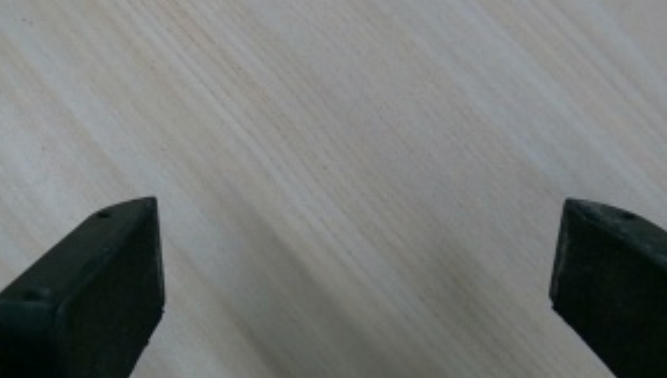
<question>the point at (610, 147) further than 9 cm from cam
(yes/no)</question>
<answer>Yes</answer>
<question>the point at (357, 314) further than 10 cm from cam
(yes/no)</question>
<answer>Yes</answer>
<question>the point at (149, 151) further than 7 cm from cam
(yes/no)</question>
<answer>Yes</answer>
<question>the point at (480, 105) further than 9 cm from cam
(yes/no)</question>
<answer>Yes</answer>
